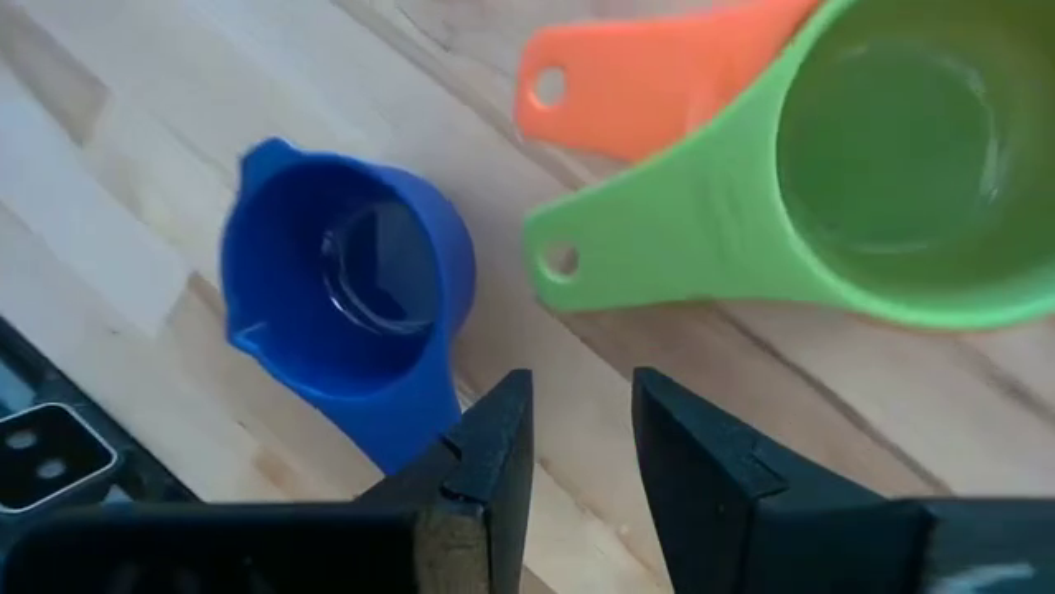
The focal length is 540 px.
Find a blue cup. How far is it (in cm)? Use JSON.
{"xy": [350, 264], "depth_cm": 20.4}
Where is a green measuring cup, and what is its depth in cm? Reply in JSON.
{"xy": [854, 197], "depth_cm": 16.0}
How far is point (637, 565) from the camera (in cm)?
20.7
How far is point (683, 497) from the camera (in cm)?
7.8
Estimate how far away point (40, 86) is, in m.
0.23
